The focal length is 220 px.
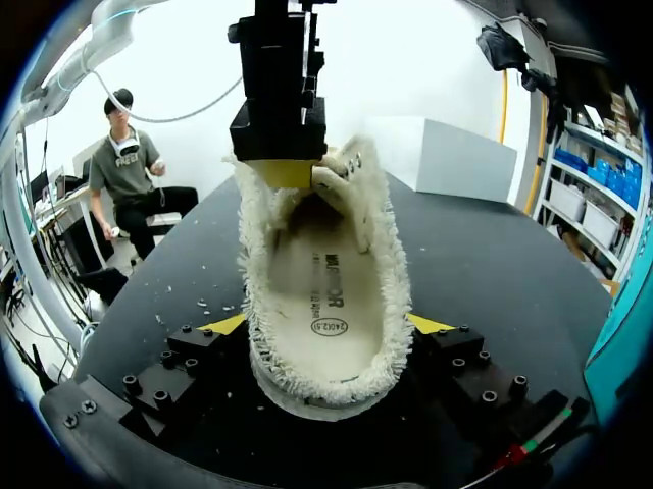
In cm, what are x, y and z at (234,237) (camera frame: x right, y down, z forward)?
(-9.6, -0.4, 20.8)

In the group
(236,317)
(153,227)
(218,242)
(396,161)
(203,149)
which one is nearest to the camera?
(236,317)

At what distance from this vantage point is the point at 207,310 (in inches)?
4.90

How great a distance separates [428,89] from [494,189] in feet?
4.43

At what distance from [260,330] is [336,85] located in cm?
157.0

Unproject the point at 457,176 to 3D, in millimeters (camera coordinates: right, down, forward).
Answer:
(259, -131, 361)

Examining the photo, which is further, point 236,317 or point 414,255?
point 414,255

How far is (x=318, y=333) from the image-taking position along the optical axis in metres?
0.09

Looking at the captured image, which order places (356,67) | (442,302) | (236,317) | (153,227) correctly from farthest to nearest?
(153,227) > (356,67) > (442,302) > (236,317)

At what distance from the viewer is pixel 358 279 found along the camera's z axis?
0.411ft

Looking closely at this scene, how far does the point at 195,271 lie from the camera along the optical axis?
0.16 m

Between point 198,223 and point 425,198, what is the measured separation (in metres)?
0.36

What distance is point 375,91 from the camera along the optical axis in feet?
3.98

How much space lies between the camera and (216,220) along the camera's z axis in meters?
0.24

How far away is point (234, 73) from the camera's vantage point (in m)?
1.04

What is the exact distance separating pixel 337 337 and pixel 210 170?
167.6cm

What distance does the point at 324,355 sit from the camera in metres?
0.08

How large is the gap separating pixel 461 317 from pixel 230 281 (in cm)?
17.4

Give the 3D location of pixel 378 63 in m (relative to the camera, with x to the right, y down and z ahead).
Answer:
(0.350, -1.249, 1.094)

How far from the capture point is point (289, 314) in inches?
4.07

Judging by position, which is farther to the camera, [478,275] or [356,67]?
[356,67]

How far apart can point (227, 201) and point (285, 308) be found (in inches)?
9.90
